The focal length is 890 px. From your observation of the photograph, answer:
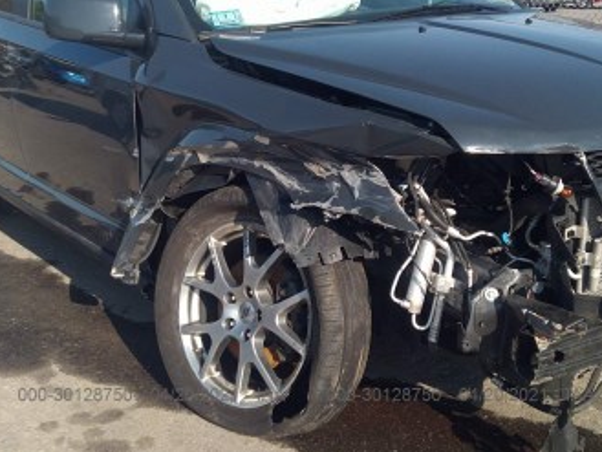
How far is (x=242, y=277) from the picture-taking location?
3273mm

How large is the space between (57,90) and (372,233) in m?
1.85

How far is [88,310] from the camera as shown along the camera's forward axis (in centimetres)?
456

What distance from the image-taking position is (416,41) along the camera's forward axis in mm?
3132

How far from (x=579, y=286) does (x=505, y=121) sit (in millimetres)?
550

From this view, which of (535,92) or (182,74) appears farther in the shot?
(182,74)

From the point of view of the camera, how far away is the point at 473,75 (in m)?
2.75

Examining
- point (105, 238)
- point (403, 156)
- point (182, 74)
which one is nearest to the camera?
point (403, 156)

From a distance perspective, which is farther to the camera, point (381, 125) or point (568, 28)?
point (568, 28)

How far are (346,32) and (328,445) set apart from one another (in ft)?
4.99

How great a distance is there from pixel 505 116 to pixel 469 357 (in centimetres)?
76

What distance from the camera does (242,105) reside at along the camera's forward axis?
9.99 feet

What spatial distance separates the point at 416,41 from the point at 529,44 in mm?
404

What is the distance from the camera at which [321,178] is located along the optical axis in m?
2.73

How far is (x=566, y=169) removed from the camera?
256cm

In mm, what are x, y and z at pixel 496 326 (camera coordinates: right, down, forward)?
(574, 293, 2625)

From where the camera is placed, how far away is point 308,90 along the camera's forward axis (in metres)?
2.88

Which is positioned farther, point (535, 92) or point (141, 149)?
point (141, 149)

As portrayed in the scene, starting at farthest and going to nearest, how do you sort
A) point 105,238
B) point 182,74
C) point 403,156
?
1. point 105,238
2. point 182,74
3. point 403,156

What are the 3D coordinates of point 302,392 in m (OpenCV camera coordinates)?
(0.01, 0.57, 3.08)

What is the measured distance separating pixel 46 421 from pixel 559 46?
239 cm

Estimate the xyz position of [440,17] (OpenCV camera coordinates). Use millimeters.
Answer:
(576, -863, 3639)

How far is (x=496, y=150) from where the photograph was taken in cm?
244
